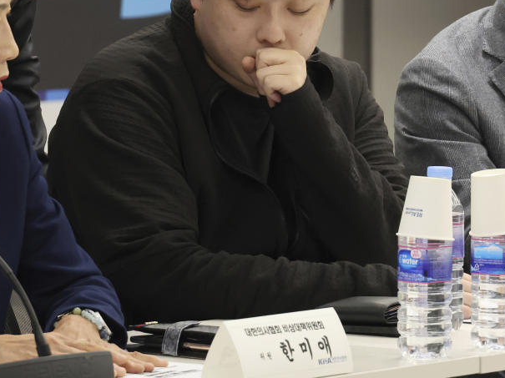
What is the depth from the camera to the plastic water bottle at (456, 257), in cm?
476.8
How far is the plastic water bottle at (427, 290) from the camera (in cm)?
461.7
